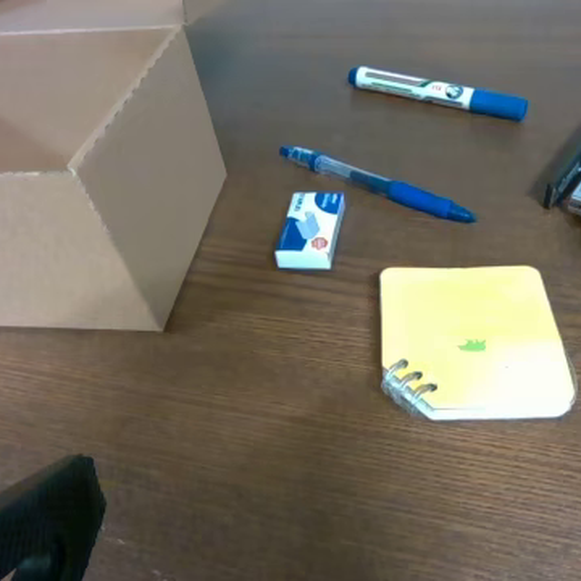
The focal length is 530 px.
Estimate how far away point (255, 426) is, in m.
0.24
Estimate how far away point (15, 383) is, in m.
0.26
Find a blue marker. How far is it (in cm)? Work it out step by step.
Pixel: (444, 94)
Opposite edges: (349, 74), (526, 110)
Span in the image = √((526 − 349)² + (110 − 74)²) = 181 px
Physical span ≈ 14.1 cm
Distance from the camera = focal length × physical span / span in the image = 530 × 14.1 / 181 = 41.3 cm
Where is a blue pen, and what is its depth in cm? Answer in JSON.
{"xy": [401, 192], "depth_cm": 31.8}
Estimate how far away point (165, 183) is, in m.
0.27
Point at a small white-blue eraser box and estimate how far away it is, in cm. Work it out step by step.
Pixel: (309, 239)
Opposite edges: (285, 224), (337, 236)
Span in the image = √((337 − 285)² + (236 − 224)²) = 53 px
Physical span ≈ 3.1 cm
Distance from the camera = focal length × physical span / span in the image = 530 × 3.1 / 53 = 31.0 cm
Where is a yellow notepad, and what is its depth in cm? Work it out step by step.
Pixel: (470, 328)
Opposite edges: (383, 344), (561, 341)
Span in the image = √((561 − 383)² + (344 − 341)²) = 178 px
Physical span ≈ 8.1 cm
Distance from the camera = focal length × physical span / span in the image = 530 × 8.1 / 178 = 24.1 cm
